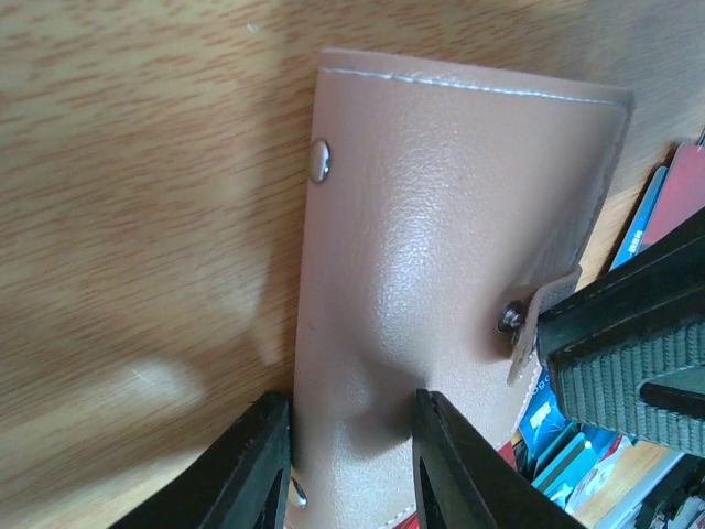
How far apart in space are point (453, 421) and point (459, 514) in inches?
0.67

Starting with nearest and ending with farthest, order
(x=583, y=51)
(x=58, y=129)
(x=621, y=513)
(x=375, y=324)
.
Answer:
1. (x=58, y=129)
2. (x=375, y=324)
3. (x=583, y=51)
4. (x=621, y=513)

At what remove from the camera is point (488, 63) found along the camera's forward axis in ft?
0.293

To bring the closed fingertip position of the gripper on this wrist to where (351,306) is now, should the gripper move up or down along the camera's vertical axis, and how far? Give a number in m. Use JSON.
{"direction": "up", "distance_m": 0.026}

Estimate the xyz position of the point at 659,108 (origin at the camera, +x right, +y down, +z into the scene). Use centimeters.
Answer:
(9.7, -4.8, 13.3)

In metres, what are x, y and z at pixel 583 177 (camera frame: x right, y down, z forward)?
(0.051, -0.018, 0.094)

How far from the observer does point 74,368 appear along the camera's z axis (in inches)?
2.71

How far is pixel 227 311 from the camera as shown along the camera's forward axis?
0.262 feet

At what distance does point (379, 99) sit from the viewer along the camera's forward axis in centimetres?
6.3

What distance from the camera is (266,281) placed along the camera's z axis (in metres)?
0.082

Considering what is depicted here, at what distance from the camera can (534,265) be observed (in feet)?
0.318

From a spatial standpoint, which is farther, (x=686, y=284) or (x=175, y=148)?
(x=686, y=284)

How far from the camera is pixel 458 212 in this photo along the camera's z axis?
0.076 m

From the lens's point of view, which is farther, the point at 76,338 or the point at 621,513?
the point at 621,513

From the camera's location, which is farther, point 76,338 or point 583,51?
point 583,51

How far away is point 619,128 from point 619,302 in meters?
0.039

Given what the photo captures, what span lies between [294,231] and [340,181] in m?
0.017

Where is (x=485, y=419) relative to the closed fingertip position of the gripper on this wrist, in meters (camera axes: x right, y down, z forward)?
(0.036, 0.008, 0.019)

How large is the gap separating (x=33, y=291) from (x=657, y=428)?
114 mm

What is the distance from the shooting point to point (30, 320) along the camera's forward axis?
0.063 m

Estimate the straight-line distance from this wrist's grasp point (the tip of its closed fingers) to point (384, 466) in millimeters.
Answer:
16

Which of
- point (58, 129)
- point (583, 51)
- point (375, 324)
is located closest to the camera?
point (58, 129)

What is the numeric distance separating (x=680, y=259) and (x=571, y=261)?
2.2 centimetres

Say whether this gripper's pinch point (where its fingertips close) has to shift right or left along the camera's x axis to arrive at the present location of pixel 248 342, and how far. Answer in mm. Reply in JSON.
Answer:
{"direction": "left", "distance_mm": 21}

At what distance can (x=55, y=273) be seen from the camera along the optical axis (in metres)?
0.062

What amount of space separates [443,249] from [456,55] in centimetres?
3.9

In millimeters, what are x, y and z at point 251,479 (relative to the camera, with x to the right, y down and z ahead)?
(-15, 34, 67)
